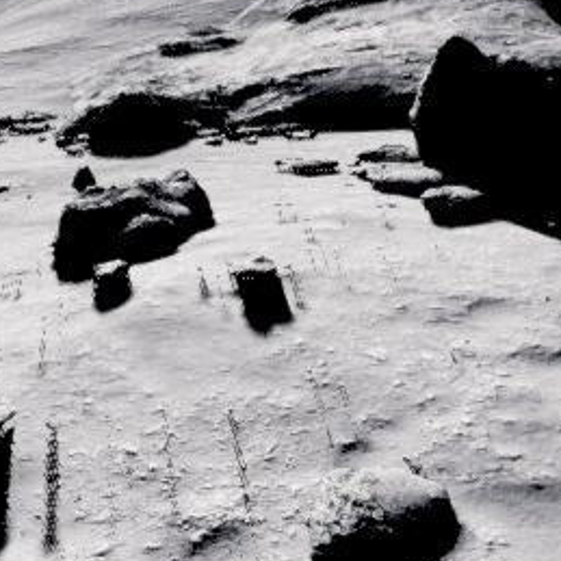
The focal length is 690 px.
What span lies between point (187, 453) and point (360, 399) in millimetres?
1638

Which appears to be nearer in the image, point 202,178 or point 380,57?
point 202,178

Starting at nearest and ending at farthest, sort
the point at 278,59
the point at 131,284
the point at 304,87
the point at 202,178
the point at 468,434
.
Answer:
the point at 468,434, the point at 131,284, the point at 202,178, the point at 304,87, the point at 278,59

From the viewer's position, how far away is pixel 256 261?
856cm

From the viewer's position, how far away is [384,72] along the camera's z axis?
24.6 metres

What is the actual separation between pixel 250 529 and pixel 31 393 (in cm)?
300

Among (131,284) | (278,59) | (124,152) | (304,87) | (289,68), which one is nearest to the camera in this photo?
(131,284)

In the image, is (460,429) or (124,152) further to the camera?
(124,152)

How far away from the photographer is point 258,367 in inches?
284

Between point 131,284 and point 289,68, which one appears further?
point 289,68

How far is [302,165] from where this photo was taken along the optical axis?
15786 mm

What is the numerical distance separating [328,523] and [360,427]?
142 centimetres

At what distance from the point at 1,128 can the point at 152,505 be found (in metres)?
28.0

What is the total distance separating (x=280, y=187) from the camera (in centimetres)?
1431

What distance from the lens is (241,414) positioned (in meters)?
6.67

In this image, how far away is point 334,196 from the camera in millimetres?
12860

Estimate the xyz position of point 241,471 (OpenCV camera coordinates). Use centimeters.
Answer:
(-37, 154, 611)

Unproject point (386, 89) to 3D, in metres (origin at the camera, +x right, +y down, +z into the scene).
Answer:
(3.48, -6.53, 23.63)

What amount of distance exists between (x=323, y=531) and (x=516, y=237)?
20.7ft

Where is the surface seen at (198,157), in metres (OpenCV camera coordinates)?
(-2.42, -3.62, 19.67)

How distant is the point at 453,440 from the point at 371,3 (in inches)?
1399

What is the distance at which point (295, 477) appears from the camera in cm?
593

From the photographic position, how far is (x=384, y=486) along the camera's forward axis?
5437mm
